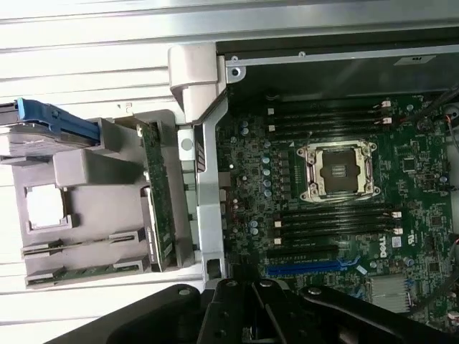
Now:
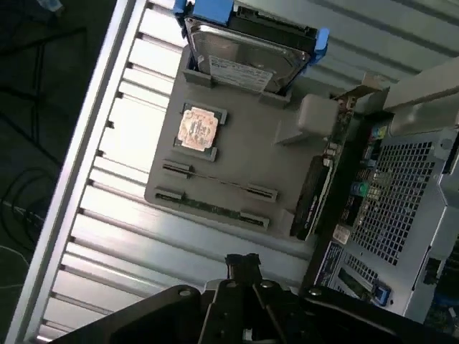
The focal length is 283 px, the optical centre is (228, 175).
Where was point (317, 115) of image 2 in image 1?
[66, 169]
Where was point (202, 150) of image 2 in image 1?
[58, 222]
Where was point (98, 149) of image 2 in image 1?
out of view
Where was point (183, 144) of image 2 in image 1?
[38, 224]
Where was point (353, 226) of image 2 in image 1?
hidden
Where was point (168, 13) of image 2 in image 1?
out of view
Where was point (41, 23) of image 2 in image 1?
out of view
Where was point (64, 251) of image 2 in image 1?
out of view
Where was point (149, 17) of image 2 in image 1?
out of view
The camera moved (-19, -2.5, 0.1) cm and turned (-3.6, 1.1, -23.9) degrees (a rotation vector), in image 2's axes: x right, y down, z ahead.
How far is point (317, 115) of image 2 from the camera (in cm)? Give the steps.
Match in image 1: (66, 169)
Lens distortion: small
With the camera's turn undone = (66, 169) rotated by (3.6, -1.1, 23.9) degrees = (78, 84)
Disparity in x = 78 - 317 = -239 px
Pixels from centre = 78 - 228 = -150 px
Depth = (focal length * move right - pixels from centre * move ahead) / disparity = (283 * (-19) - (-150) * 0.1) / (-239) = (-5377 - (-15)) / (-239) = -5362 / (-239) = 22.4 cm
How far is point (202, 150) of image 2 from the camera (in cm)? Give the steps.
Match in image 1: (58, 222)
Lens distortion: small
With the camera's turn undone = (58, 222) rotated by (3.6, -1.1, 23.9) degrees = (50, 130)
Disparity in x = 50 - 202 = -152 px
Pixels from centre = 50 - 228 = -178 px
Depth = (focal length * move right - pixels from centre * move ahead) / disparity = (283 * (-19) - (-178) * 0.1) / (-152) = (-5377 - (-17.8)) / (-152) = -5359.2 / (-152) = 35.3 cm
